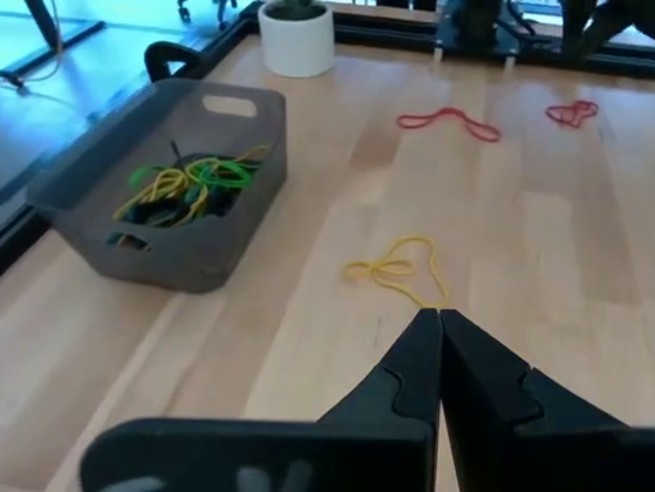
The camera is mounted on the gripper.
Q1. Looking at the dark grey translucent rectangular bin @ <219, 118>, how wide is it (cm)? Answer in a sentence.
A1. The real width of the dark grey translucent rectangular bin @ <219, 118> is roughly 22.0 cm.

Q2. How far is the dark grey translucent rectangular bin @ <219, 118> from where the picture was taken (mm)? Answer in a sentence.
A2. In camera coordinates, the dark grey translucent rectangular bin @ <219, 118> has a depth of 459 mm.

